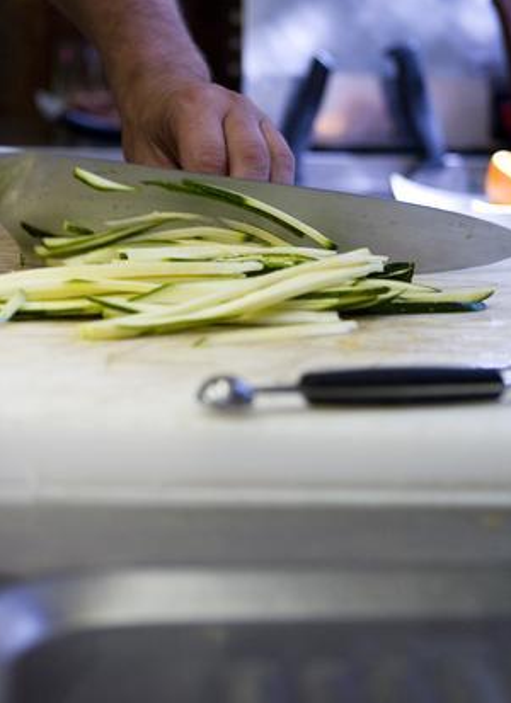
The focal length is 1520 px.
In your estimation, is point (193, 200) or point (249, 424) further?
point (193, 200)

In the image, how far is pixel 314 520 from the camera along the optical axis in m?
0.62

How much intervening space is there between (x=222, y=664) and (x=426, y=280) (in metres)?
0.55

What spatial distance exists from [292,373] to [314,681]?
0.24 meters

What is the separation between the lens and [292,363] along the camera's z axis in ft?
2.51

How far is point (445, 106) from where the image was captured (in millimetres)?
2457

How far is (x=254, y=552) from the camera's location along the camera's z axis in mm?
580

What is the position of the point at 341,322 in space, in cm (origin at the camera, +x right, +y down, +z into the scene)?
(5, -2, 84)

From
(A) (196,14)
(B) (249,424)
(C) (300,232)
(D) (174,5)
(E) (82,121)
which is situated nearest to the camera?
(B) (249,424)

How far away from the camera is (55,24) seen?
2.92m

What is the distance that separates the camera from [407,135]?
2.36 meters

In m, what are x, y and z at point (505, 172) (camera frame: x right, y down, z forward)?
(0.24, -0.17, 1.46)

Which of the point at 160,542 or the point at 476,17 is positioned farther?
the point at 476,17

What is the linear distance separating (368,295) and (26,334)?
20 centimetres

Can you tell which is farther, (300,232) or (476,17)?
(476,17)

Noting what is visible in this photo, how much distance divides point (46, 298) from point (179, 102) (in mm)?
404

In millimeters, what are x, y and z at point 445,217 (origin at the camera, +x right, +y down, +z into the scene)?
(130, -92, 1042)

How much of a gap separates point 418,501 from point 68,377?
17 cm

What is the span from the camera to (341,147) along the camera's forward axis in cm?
237

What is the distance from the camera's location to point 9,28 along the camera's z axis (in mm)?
2932

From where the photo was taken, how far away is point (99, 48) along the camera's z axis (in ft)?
4.66

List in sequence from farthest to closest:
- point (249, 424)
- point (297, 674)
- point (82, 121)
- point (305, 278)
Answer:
point (82, 121) → point (305, 278) → point (249, 424) → point (297, 674)

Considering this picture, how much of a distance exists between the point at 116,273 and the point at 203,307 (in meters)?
0.07
